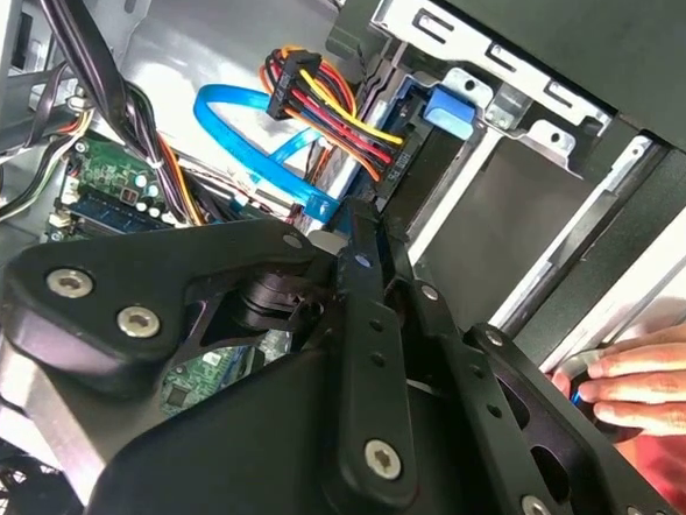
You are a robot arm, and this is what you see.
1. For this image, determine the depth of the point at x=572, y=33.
13.3 centimetres
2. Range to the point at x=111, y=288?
7.2 centimetres
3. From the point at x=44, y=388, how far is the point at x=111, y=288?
1.7 centimetres
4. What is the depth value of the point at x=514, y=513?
6.3 centimetres
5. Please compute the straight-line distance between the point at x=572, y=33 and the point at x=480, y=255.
13.9 centimetres
